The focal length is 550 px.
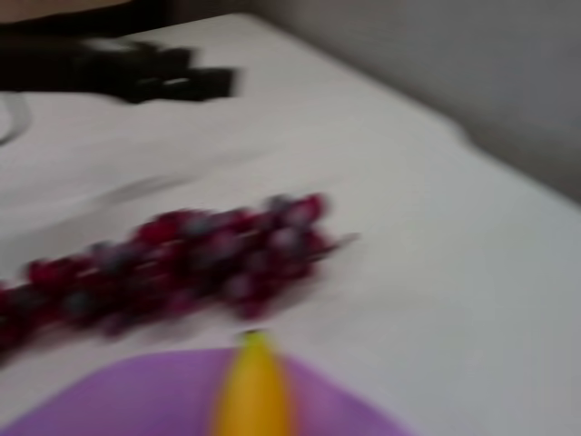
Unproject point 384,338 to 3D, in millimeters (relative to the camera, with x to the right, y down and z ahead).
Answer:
(60, 81, 374)

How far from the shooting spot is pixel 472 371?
358 millimetres

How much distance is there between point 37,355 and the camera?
13.59 inches

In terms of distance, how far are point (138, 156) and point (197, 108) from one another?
4.50 inches

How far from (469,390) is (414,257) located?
12.3 cm

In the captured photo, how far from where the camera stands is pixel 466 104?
66.6 cm

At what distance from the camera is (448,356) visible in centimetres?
36.6

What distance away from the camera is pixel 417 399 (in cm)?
33.9

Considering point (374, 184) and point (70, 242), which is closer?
point (70, 242)

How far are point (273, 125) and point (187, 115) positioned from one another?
0.10 metres

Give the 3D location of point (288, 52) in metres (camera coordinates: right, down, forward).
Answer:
(-0.012, -0.230, 0.759)

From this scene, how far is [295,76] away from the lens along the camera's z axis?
697 millimetres

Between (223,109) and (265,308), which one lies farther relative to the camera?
(223,109)

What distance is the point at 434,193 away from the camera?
515 mm

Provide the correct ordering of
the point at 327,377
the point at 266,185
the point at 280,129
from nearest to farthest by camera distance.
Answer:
the point at 327,377
the point at 266,185
the point at 280,129

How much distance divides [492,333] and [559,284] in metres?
0.09

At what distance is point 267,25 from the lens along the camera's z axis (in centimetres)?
85.0

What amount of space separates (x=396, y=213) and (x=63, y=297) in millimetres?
278

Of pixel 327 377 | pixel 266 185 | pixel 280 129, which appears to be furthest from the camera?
pixel 280 129

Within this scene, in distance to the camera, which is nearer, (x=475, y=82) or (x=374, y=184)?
(x=374, y=184)

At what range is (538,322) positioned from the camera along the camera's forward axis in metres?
0.40

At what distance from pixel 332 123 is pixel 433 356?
31.8 cm

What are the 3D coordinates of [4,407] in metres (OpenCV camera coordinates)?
(-0.167, 0.107, 0.316)
